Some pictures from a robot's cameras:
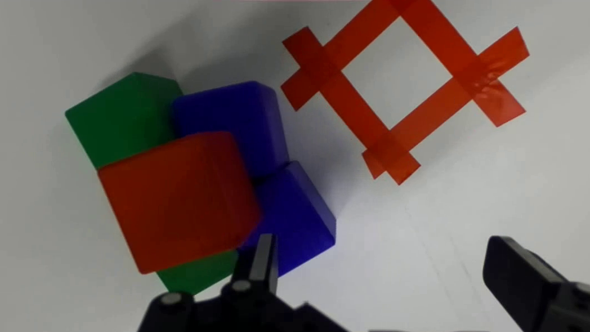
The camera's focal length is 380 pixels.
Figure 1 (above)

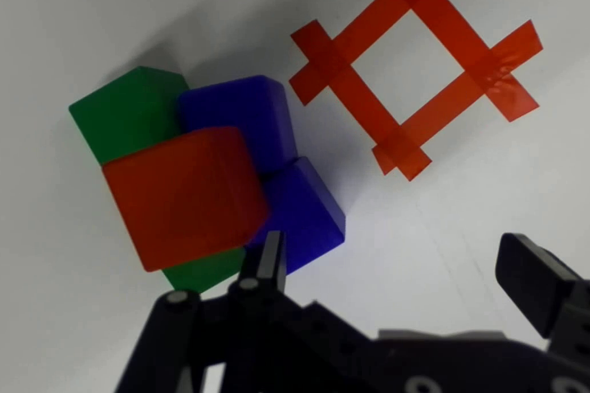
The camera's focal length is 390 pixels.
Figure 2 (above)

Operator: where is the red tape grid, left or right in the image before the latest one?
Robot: right
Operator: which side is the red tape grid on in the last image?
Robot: right
